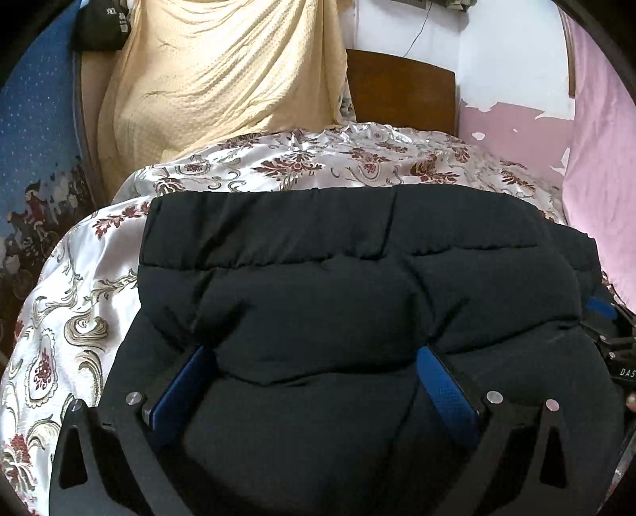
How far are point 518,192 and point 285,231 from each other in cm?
72.6

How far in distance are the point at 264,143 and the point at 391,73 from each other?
1.00 metres

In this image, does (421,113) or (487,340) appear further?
(421,113)

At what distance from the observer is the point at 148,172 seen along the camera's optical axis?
333 millimetres

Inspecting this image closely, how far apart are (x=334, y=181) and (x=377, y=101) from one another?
109.6cm

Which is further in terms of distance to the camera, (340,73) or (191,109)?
(340,73)

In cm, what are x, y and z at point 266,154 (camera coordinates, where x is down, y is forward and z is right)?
(-27.2, 49.4, -11.0)

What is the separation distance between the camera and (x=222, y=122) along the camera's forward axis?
711 mm

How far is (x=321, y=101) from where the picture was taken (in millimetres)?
1010

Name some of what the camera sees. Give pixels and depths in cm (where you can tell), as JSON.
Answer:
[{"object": "large black padded jacket", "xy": [358, 278]}, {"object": "brown headboard", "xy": [402, 95], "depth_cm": 104.6}, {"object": "blue patterned curtain", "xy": [36, 131]}, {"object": "shiny floral cover", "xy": [318, 159], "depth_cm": 49.3}, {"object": "yellow cloth", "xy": [223, 79], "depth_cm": 67.8}]

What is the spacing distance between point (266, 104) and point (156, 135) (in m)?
0.42

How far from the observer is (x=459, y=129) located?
1171 millimetres

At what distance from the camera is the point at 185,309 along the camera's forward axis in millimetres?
105

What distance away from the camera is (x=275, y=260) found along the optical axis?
12.0 cm

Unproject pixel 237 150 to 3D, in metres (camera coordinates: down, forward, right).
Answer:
(-0.288, 0.488, -0.179)

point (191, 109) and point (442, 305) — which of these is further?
point (191, 109)

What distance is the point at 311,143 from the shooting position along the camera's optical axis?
77.9 cm

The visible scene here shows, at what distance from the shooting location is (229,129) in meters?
0.68
